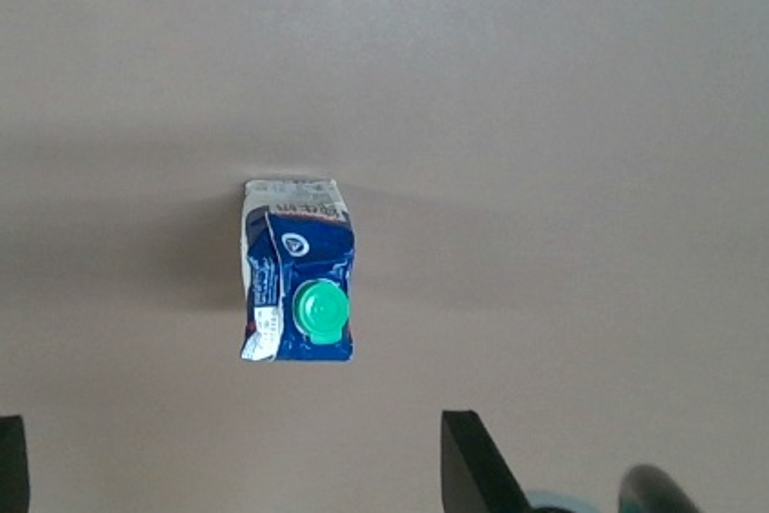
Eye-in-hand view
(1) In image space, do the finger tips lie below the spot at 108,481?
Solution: No.
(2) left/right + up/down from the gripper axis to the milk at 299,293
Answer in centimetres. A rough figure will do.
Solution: Move the gripper 2 centimetres right and 4 centimetres down.
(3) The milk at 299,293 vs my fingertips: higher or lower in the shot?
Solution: In the shot, the milk at 299,293 appears higher than the fingertips.
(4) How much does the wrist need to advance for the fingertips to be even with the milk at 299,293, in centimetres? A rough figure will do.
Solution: 24 centimetres.
